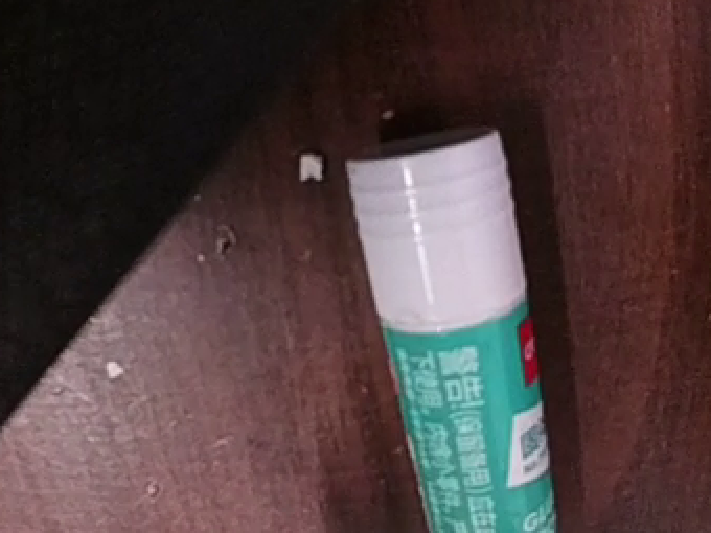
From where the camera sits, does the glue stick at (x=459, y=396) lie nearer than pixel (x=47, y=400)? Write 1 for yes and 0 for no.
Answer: 1
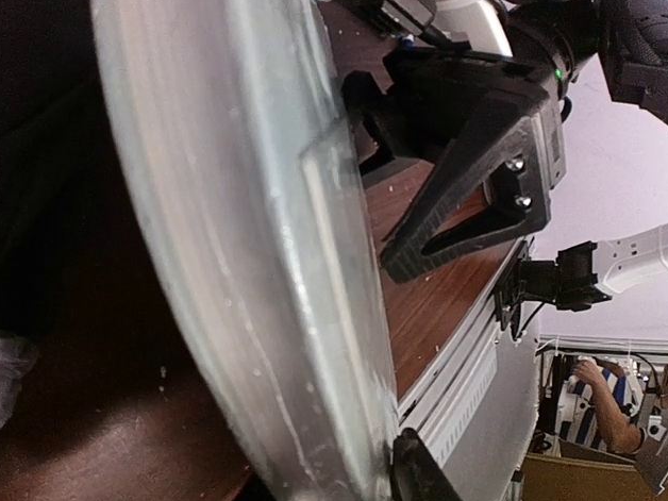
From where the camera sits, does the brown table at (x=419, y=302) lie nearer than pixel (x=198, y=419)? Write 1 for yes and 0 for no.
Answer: 0
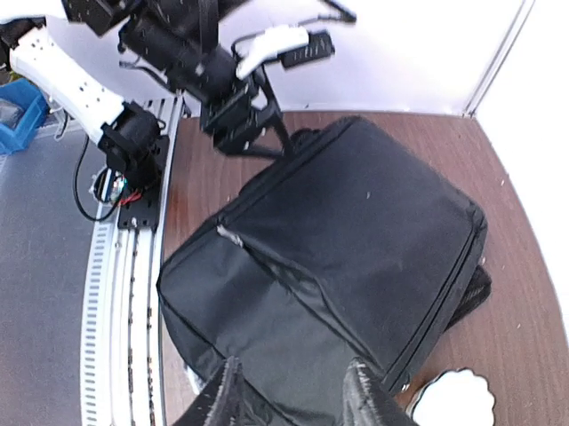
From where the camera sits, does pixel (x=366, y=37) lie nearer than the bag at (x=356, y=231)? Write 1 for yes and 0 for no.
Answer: 0
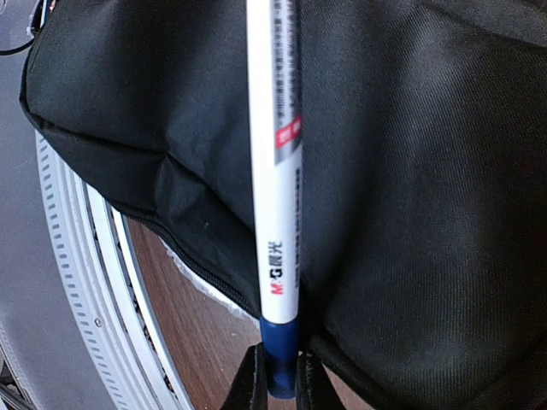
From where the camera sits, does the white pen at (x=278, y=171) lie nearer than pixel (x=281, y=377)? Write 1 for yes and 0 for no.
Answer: 1
